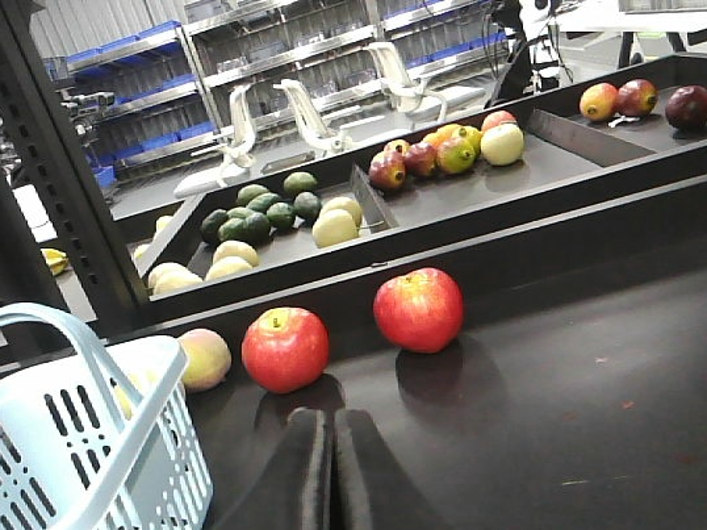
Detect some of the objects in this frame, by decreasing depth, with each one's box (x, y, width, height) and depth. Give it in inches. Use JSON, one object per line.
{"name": "red apple", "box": [480, 110, 38, 23], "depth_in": 56.3}
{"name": "red apple", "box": [403, 142, 35, 36], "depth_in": 53.7}
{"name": "red apple", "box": [580, 82, 38, 40], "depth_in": 53.6}
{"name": "red apple", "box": [615, 79, 42, 38], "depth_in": 50.9}
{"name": "yellow fruit", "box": [319, 196, 44, 32], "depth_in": 44.4}
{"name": "yellow fruit", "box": [213, 239, 47, 28], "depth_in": 42.4}
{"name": "yellow fruit", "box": [147, 262, 40, 29], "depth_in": 41.3}
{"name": "yellow fruit", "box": [311, 209, 48, 38], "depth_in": 41.1}
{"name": "yellow fruit", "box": [152, 268, 50, 28], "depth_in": 39.3}
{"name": "yellow fruit", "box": [205, 256, 47, 24], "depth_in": 39.3}
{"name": "yellow fruit", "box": [177, 329, 54, 63], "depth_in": 30.8}
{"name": "red apple", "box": [242, 306, 87, 89], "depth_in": 27.2}
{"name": "red apple", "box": [373, 267, 91, 87], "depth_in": 26.8}

